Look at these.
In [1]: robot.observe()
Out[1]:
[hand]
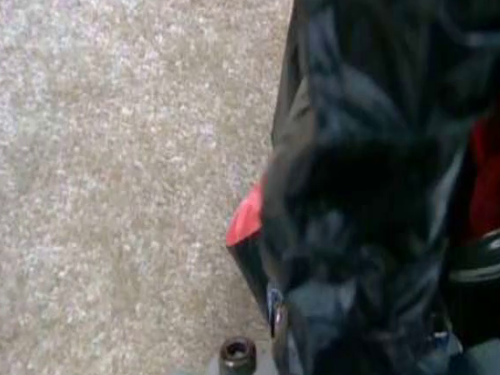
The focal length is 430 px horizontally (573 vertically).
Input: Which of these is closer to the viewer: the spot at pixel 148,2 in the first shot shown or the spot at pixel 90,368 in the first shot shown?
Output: spot at pixel 90,368 in the first shot shown
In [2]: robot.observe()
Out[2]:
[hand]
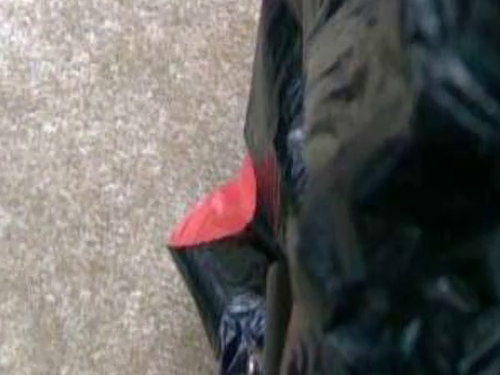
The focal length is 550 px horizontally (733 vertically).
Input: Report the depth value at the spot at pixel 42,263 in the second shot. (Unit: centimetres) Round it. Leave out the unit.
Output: 28
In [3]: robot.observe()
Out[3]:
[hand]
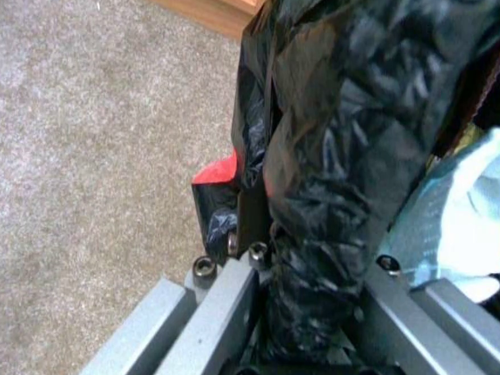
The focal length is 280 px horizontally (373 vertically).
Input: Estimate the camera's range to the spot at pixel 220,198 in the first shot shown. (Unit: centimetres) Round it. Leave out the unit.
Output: 28
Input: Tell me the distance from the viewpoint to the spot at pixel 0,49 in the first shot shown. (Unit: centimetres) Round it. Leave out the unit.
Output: 31
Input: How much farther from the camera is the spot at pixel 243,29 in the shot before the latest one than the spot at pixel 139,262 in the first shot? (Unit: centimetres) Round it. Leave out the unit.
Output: 6
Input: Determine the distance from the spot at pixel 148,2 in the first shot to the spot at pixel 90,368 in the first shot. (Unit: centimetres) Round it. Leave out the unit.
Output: 19
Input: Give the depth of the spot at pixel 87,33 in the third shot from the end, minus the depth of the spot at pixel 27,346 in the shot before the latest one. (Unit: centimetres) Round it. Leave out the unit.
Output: 4
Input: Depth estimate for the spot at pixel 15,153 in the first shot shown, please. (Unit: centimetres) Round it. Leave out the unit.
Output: 29
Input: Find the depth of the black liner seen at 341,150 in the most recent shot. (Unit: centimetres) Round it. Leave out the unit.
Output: 6
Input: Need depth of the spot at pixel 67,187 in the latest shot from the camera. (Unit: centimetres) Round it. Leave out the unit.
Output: 34
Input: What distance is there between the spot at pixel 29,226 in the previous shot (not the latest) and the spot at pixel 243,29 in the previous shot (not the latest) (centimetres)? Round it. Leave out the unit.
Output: 14
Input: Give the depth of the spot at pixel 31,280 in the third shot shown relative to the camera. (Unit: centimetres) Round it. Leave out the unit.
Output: 30
